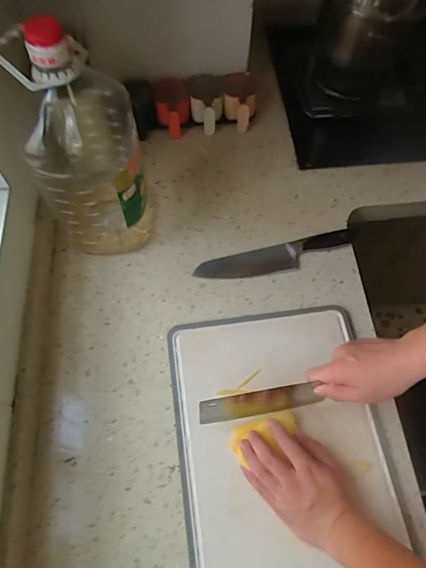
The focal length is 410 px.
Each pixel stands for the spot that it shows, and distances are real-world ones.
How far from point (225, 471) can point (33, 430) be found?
0.27 m

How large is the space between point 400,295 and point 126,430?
3.653 feet

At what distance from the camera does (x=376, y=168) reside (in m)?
0.80

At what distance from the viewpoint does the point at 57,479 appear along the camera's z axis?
21.48 inches

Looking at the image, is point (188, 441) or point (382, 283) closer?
point (188, 441)

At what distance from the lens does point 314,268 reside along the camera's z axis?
69.8 centimetres

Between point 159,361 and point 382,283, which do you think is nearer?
point 159,361

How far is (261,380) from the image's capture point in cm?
59.6

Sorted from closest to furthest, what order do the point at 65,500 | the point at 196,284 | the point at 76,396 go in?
1. the point at 65,500
2. the point at 76,396
3. the point at 196,284

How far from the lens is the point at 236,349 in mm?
617

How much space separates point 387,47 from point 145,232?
0.56m

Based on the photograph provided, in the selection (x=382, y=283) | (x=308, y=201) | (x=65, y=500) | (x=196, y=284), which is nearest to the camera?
(x=65, y=500)

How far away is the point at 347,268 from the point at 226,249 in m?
0.21

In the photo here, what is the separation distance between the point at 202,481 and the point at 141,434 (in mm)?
108

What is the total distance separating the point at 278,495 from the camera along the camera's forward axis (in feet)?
1.62

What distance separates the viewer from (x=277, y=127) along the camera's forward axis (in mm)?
851

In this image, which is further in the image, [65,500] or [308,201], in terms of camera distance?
[308,201]

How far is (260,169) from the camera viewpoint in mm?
806

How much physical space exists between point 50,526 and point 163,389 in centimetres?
22.8

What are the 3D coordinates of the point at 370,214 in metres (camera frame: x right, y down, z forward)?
(0.299, -0.132, 0.775)

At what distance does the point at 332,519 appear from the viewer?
47.5 centimetres

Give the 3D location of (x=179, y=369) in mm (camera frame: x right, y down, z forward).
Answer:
(-50, 128, 602)

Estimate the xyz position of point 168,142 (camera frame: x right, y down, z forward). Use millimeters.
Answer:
(-90, -283, 821)
